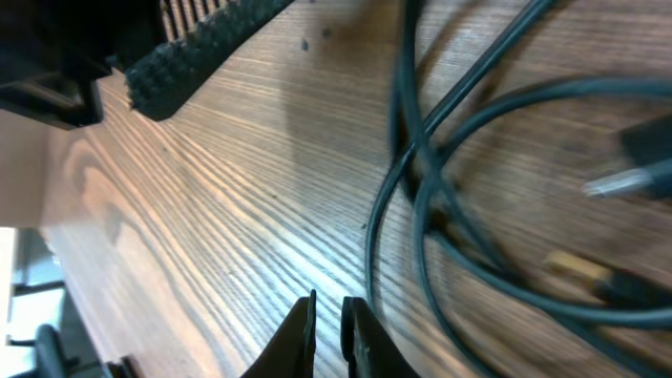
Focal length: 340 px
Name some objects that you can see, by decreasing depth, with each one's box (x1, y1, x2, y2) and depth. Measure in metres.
1. black cable: [365, 0, 672, 377]; 0.135 m
2. black audio plug: [544, 252, 672, 309]; 0.096 m

